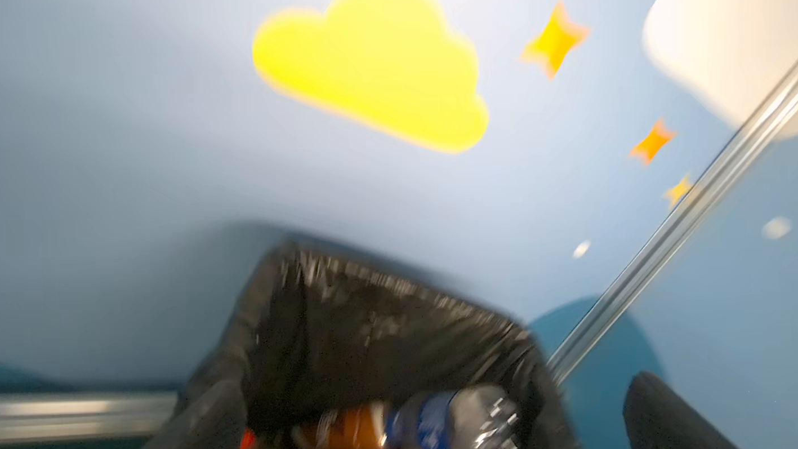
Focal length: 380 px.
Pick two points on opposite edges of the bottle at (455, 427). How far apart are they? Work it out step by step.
Real size ≈ 13.1 cm
Edge pixels: (391, 427), (513, 427)
Apparent size = 513 − 391 = 122 px
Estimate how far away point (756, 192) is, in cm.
58.9
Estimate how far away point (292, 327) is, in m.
0.356
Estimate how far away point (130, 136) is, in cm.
31.6
